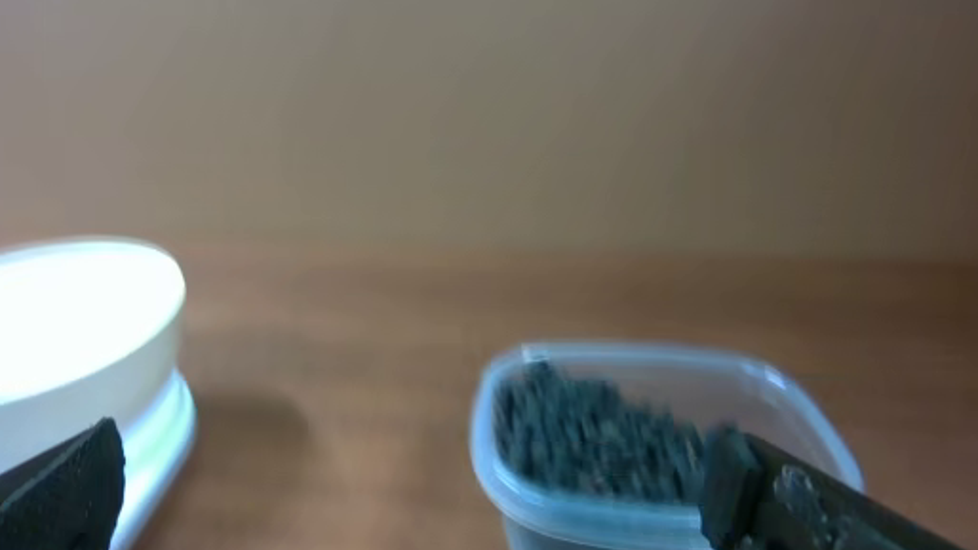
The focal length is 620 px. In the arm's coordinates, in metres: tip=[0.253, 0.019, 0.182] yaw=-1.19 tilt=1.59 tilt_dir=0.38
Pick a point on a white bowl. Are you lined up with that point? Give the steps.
White bowl: at (14, 349)
Going straight down, the gripper lands: below the picture
Gap right in the picture ≈ -0.263 m
Gap up in the picture ≈ 0.250 m
Picture right, in the arm's axes = (cos(yaw), sin(yaw)) = (cos(-1.19), sin(-1.19)) = (0.372, -0.928)
Picture up, in the arm's axes = (-sin(yaw), cos(yaw)) = (0.928, 0.372)
Move = gap right × picture right + gap up × picture up = -0.263 × (0.372, -0.928) + 0.250 × (0.928, 0.372) = (0.134, 0.337) m
New position = tip + move = (0.253, 0.019) + (0.134, 0.337) = (0.387, 0.356) m
Distance to move = √(0.134² + 0.337²) = 0.363 m
Lined up (within 0.02 m)? 0.363 ≥ 0.02, so no
